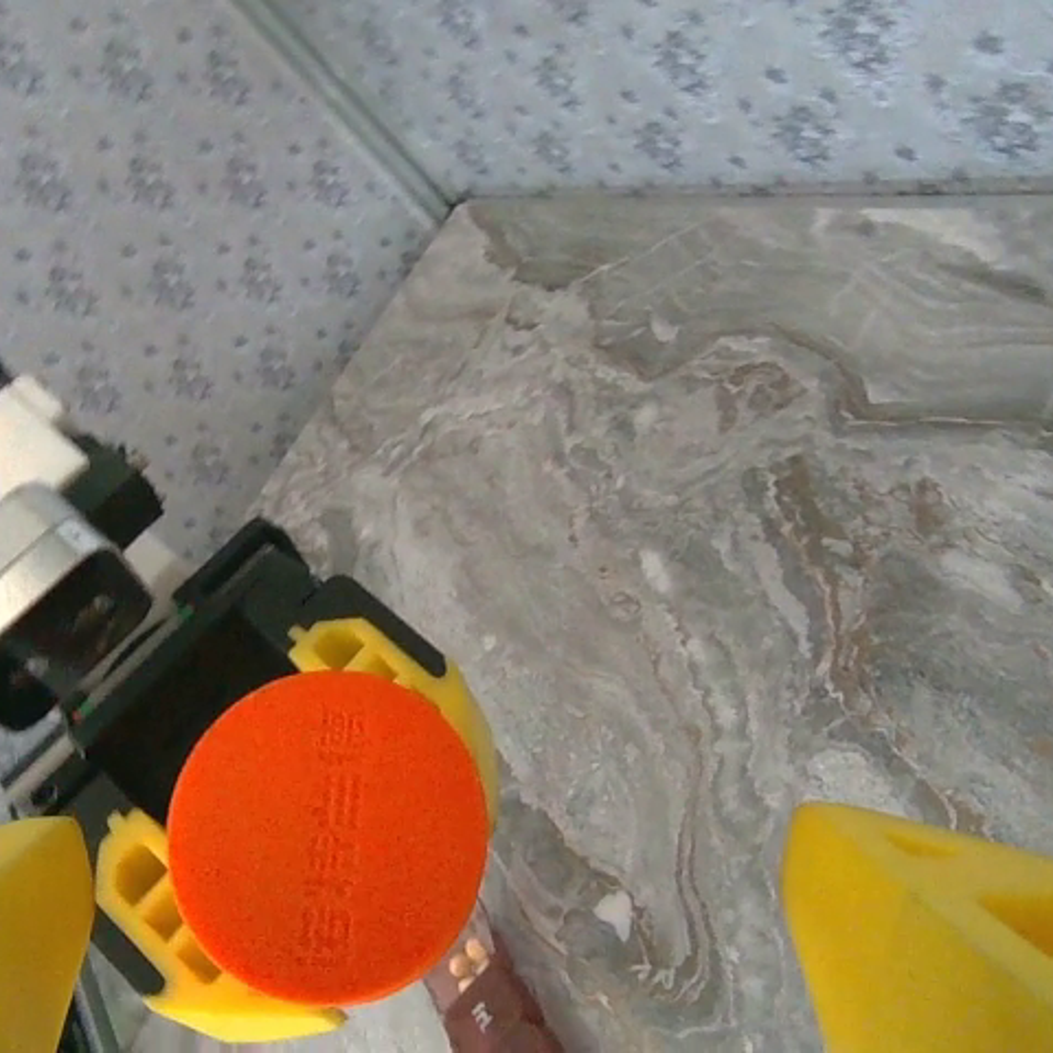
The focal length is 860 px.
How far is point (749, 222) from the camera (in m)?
0.564
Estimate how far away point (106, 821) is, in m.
0.195
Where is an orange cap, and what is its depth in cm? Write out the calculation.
Pixel: (327, 806)
Endpoints: (327, 672), (327, 1005)
Size in pixels = 1005 - 672 = 333 px
Real size: about 4.9 cm
Depth = focal length * real size / size in pixels = 860 * 4.9 / 333 = 12.7 cm
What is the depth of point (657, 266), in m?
0.604
